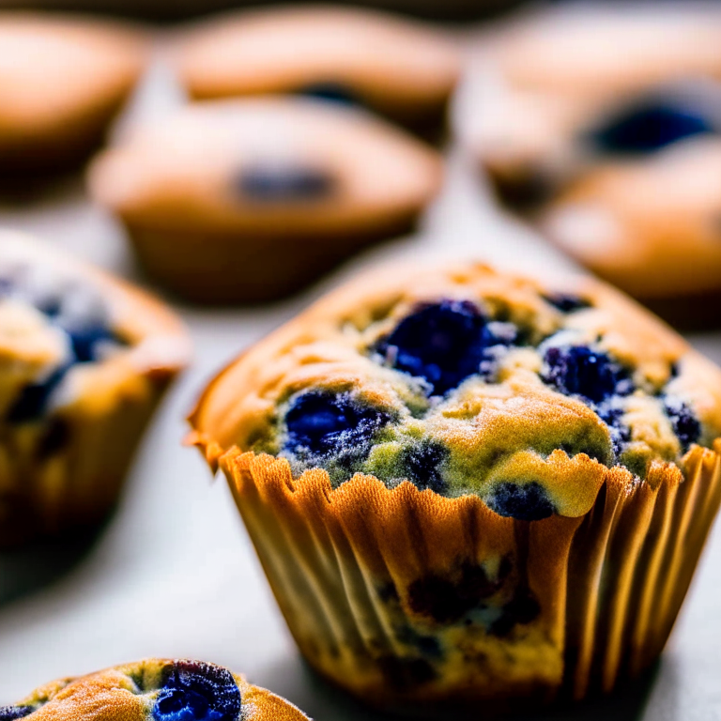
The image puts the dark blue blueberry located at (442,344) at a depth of 201 mm.
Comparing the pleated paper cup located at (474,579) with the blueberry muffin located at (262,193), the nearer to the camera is the pleated paper cup.
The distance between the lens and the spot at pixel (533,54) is 365 mm.
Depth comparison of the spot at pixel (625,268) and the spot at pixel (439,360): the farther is the spot at pixel (625,268).
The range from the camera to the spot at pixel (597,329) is 204 mm.
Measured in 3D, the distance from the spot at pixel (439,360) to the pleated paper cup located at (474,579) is 30 mm.
